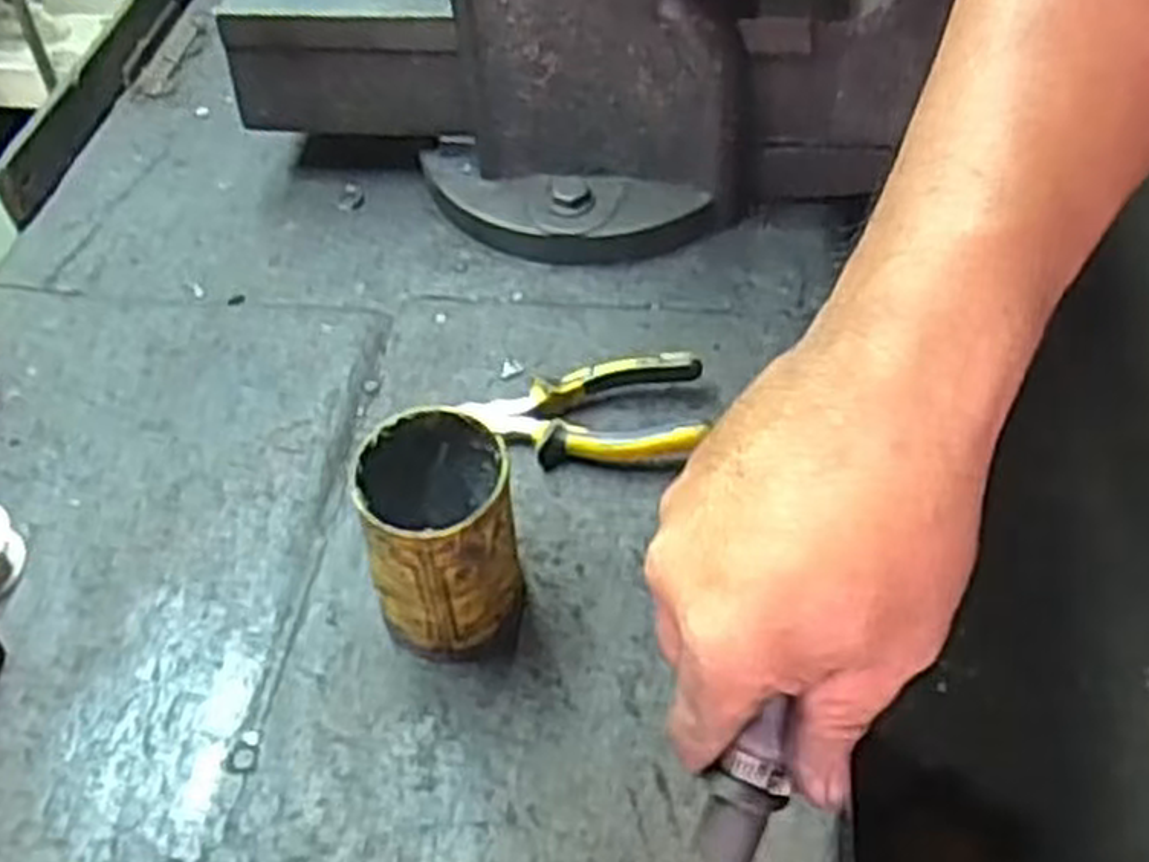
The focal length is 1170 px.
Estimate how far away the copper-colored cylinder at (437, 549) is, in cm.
59.0
